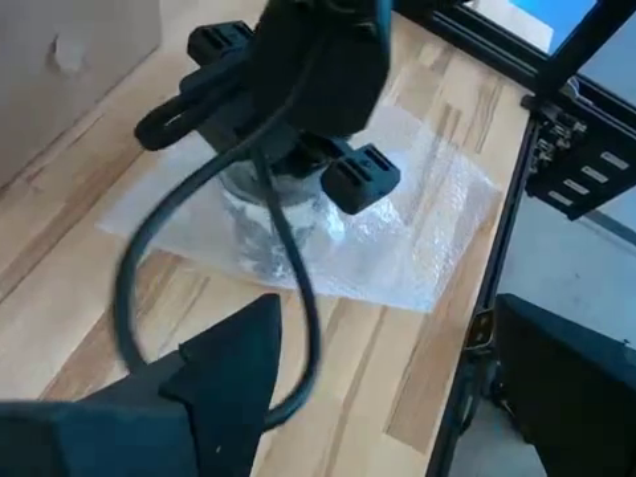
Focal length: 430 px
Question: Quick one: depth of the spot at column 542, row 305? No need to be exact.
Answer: Depth: 146 cm.

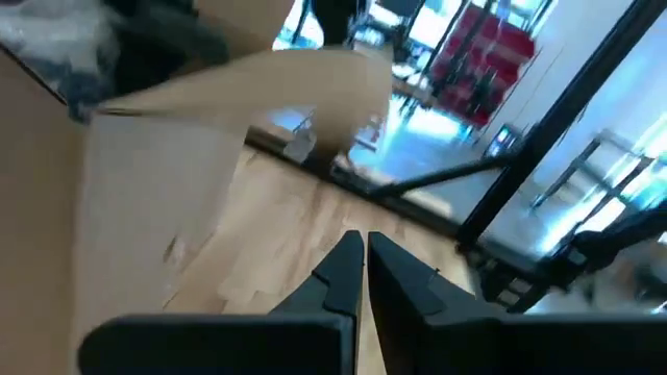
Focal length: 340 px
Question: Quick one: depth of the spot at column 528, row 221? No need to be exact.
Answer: Depth: 313 cm.

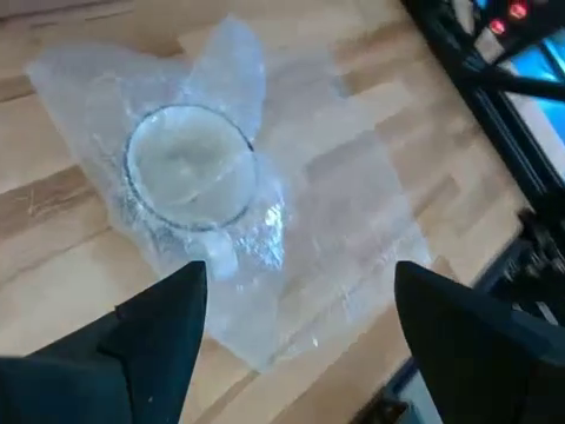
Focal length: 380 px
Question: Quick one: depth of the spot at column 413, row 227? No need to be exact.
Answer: Depth: 45 cm.

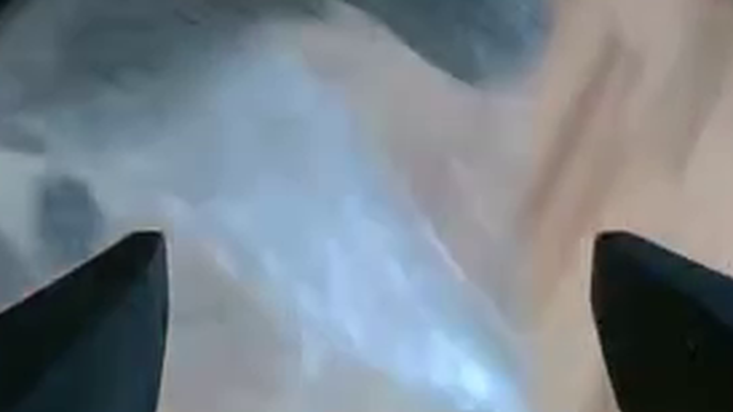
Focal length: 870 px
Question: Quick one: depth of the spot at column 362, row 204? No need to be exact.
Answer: Depth: 34 cm.

